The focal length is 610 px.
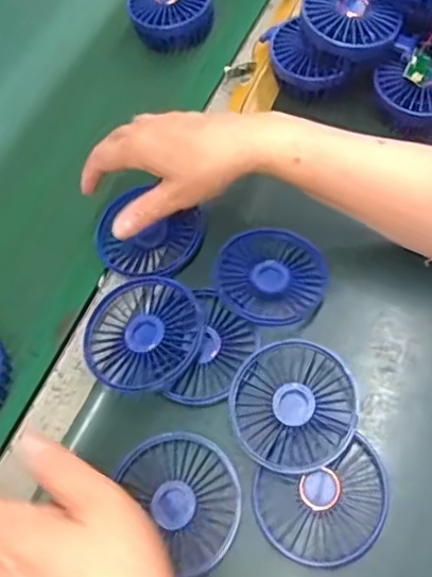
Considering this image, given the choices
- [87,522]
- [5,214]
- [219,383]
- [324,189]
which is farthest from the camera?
[5,214]

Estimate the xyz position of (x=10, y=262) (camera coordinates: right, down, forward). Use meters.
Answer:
(-0.247, -0.033, 0.760)

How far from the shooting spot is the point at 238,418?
1.428 ft

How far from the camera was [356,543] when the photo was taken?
40.8cm

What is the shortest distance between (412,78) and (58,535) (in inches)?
16.40

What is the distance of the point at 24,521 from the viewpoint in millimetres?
310

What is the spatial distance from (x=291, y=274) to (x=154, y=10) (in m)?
0.313

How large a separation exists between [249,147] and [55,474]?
22.2 centimetres

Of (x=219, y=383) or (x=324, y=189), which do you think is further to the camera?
(x=219, y=383)

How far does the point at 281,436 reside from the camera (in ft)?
1.403

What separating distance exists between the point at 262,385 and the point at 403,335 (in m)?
0.114

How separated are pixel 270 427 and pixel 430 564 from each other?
13.1cm

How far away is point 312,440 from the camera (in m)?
0.423

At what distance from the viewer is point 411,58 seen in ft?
1.587

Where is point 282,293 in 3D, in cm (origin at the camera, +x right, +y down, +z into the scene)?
(5.2, 0.3, 46.7)

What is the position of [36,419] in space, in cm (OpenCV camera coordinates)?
(-12.7, 9.1, 46.2)

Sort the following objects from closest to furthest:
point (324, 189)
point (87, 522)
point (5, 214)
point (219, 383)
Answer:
point (87, 522) → point (324, 189) → point (219, 383) → point (5, 214)

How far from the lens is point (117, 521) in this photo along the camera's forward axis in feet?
1.020

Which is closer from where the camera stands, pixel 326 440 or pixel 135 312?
pixel 326 440

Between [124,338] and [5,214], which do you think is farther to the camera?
[5,214]

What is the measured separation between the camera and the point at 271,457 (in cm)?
42.1

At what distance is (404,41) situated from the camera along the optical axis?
19.12 inches

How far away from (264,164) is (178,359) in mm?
157
